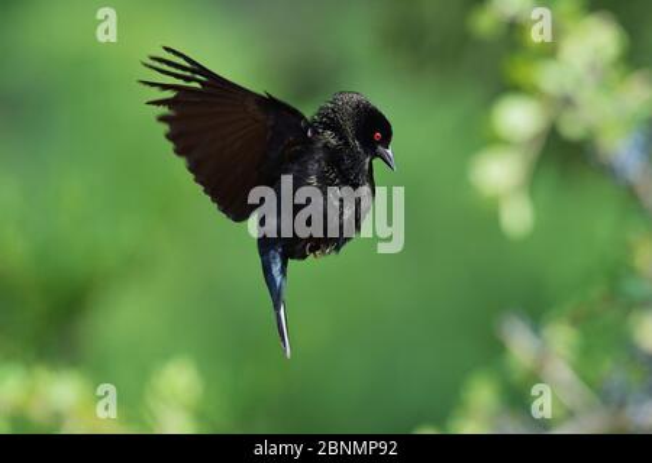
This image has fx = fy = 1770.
Q: Find out if the bird @ (270, 154) is farther than 200 centimeters from the camera
a. No
b. Yes
A: a
Q: Is the spot at (258, 136) less than 60 centimeters away from where the picture was taken?
a. Yes
b. No
A: b
Q: Could you estimate how far the spot at (254, 154) is from the camera?
a. 107.8 centimeters
b. 36.8 centimeters
c. 63.0 centimeters
d. 21.5 centimeters
A: a
